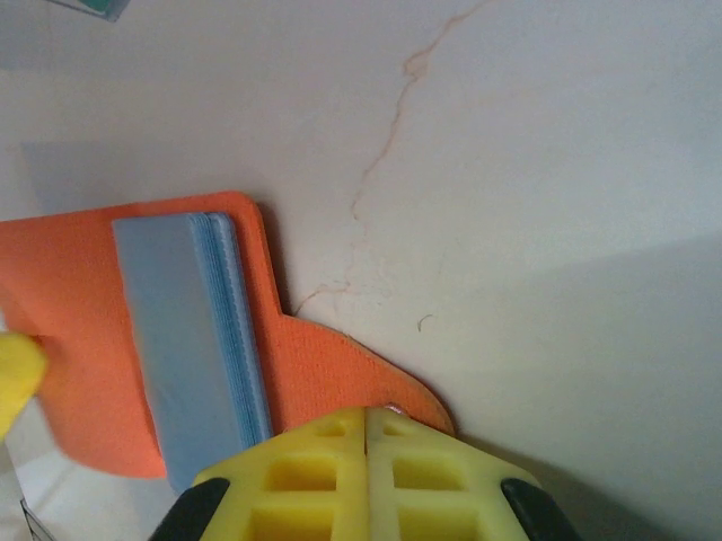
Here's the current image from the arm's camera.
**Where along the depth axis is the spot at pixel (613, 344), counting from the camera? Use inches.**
It's roughly 2.4 in from the lens.

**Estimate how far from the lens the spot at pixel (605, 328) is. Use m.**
It's 0.062 m away.

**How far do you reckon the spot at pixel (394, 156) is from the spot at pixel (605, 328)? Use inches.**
1.7 in

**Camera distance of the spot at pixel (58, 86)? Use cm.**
17.1 cm.

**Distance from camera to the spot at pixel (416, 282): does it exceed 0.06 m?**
yep

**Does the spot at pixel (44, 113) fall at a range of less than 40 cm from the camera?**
yep

